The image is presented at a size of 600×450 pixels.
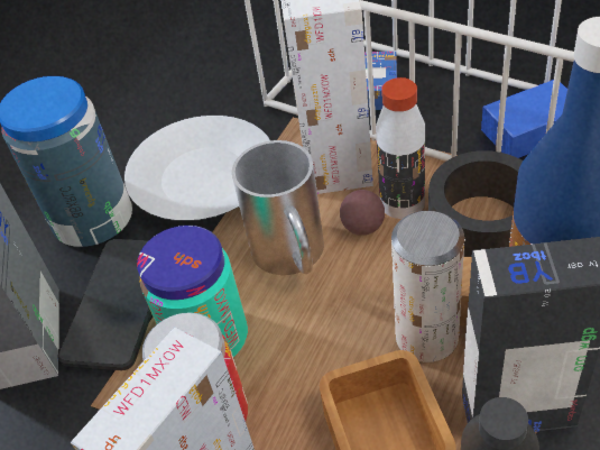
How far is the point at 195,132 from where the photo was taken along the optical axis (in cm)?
87.3

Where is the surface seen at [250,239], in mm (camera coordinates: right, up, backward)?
(-44, -13, -727)

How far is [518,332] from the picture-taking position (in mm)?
507

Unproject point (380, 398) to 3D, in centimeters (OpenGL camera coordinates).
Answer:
(6.5, -13.9, -63.9)

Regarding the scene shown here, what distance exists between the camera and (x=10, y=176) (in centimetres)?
88.0

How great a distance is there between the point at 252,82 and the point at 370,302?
35.4cm

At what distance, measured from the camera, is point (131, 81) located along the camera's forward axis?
38.29 inches

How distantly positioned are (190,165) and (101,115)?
15.3 cm

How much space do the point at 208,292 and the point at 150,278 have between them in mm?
44

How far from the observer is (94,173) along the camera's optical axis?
29.08 inches

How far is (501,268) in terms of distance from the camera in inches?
19.32

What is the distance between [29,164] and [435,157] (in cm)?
38.8

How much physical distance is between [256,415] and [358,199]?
0.22 meters

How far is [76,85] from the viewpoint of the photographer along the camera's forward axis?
2.362 feet

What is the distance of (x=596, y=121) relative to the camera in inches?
18.50

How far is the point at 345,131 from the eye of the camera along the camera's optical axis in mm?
750

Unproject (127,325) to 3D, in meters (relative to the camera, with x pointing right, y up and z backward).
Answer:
(-0.151, -0.089, -0.712)
